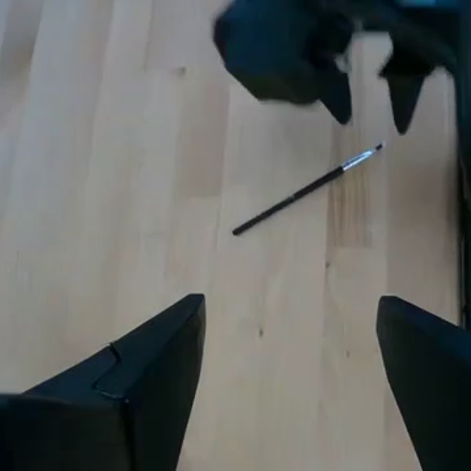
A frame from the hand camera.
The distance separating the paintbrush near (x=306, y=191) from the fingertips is twenty-five centimetres.
